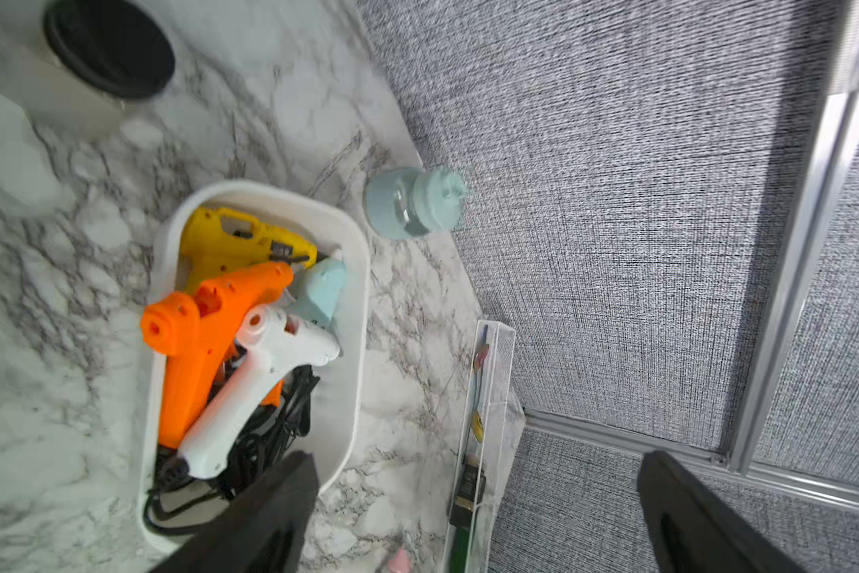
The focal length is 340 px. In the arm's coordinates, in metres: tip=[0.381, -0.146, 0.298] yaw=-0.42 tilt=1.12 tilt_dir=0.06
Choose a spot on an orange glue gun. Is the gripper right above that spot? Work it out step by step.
Orange glue gun: at (201, 333)
Going straight down, the gripper lands at: (107, 345)
Offset right in the picture ≈ 0.018 m
Offset up in the picture ≈ 0.013 m
Picture right, in the arm's axes = (cos(yaw), sin(yaw)) = (cos(-0.42), sin(-0.42)) = (0.913, -0.408)
Picture up, in the arm's axes = (-sin(yaw), cos(yaw)) = (0.408, 0.913)
Move = offset right × picture right + offset up × picture up = 0.018 × (0.913, -0.408) + 0.013 × (0.408, 0.913) = (0.022, 0.005) m
Goal = tip + move = (0.381, -0.146) + (0.022, 0.005) = (0.403, -0.141) m
Length of the move = √(0.022² + 0.005²) = 0.023 m
Lined up (within 0.02 m)? 0.023 ≥ 0.02, so no
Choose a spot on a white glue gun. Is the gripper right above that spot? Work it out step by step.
White glue gun: at (269, 364)
Going straight down, the gripper lands at: (107, 345)
Offset right in the picture ≈ 0.059 m
Offset up in the picture ≈ -0.015 m
Picture right, in the arm's axes = (cos(yaw), sin(yaw)) = (cos(-0.42), sin(-0.42)) = (0.913, -0.408)
Picture up, in the arm's axes = (-sin(yaw), cos(yaw)) = (0.408, 0.913)
Move = offset right × picture right + offset up × picture up = 0.059 × (0.913, -0.408) + (-0.015) × (0.408, 0.913) = (0.048, -0.038) m
Goal = tip + move = (0.381, -0.146) + (0.048, -0.038) = (0.429, -0.184) m
Length of the move = √(0.048² + (-0.038)²) = 0.061 m
Lined up (within 0.02 m)? 0.061 ≥ 0.02, so no
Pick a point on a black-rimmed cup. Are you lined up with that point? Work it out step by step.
Black-rimmed cup: at (108, 41)
Going straight down, the gripper lands at: (107, 345)
Offset right in the picture ≈ -0.021 m
Offset up in the picture ≈ 0.150 m
Picture right, in the arm's axes = (cos(yaw), sin(yaw)) = (cos(-0.42), sin(-0.42)) = (0.913, -0.408)
Picture up, in the arm's axes = (-sin(yaw), cos(yaw)) = (0.408, 0.913)
Move = offset right × picture right + offset up × picture up = -0.021 × (0.913, -0.408) + 0.150 × (0.408, 0.913) = (0.042, 0.146) m
Goal = tip + move = (0.381, -0.146) + (0.042, 0.146) = (0.423, 0.000) m
Length of the move = √(0.042² + 0.146²) = 0.152 m
Lined up (within 0.02 m)? 0.152 ≥ 0.02, so no
